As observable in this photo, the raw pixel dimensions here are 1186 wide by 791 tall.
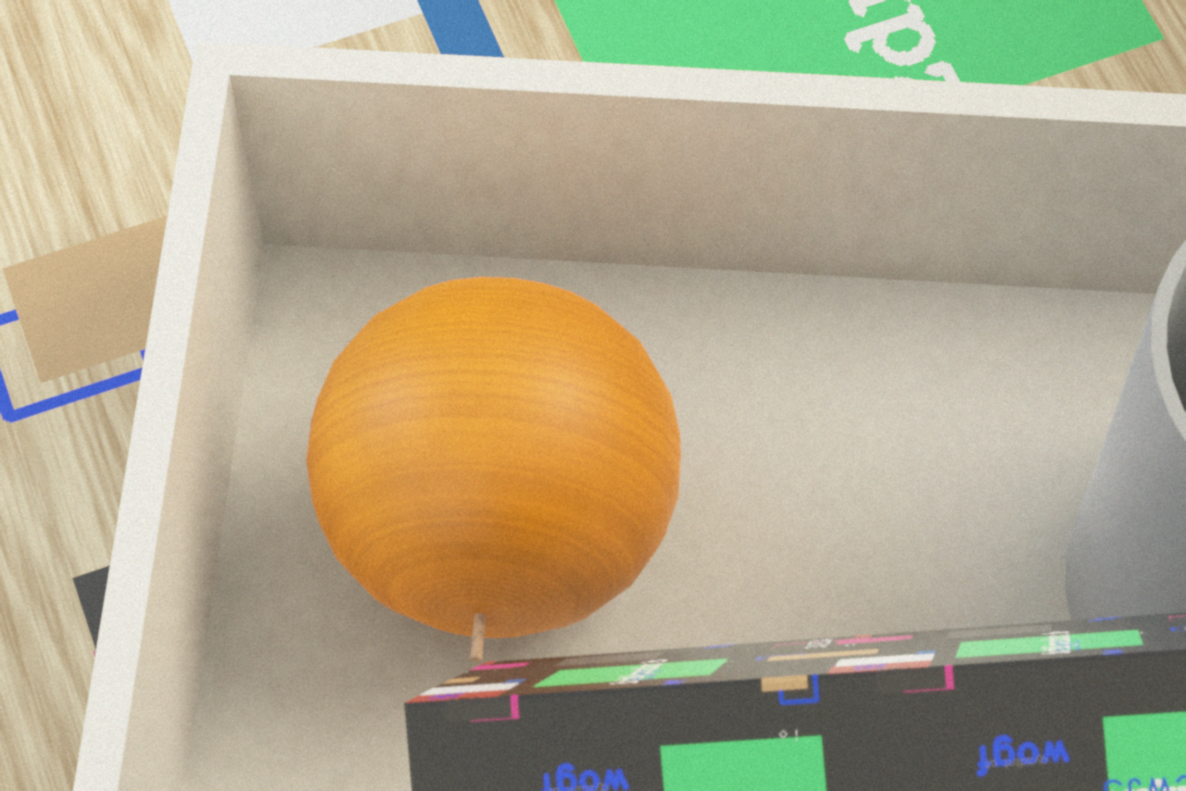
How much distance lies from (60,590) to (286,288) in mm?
93

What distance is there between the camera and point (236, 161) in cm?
62.6

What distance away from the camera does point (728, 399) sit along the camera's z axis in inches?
25.68

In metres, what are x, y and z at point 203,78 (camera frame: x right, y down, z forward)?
(-0.087, -0.071, 0.609)

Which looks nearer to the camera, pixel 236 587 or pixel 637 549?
pixel 637 549

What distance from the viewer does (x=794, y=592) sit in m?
0.63

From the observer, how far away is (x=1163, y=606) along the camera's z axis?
22.43 inches

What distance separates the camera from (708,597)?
0.63m

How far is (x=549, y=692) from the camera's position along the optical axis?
1.544 feet

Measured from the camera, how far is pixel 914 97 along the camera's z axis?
607mm

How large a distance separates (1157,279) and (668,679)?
0.770ft

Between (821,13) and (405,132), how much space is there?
0.14 metres

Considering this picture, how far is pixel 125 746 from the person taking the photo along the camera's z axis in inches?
21.08

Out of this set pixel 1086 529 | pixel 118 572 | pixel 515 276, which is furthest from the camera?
pixel 515 276

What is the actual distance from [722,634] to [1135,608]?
0.10m

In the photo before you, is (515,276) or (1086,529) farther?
(515,276)

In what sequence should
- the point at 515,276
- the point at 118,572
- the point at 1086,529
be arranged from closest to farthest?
1. the point at 118,572
2. the point at 1086,529
3. the point at 515,276

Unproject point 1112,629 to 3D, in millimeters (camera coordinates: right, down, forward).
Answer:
(94, 43, 498)

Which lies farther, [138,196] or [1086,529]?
[138,196]

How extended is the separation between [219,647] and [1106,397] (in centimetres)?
21.7

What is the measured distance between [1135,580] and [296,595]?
0.19 meters

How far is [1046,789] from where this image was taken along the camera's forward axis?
45.5 centimetres

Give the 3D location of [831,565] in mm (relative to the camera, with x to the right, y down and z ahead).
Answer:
(55, 39, 632)
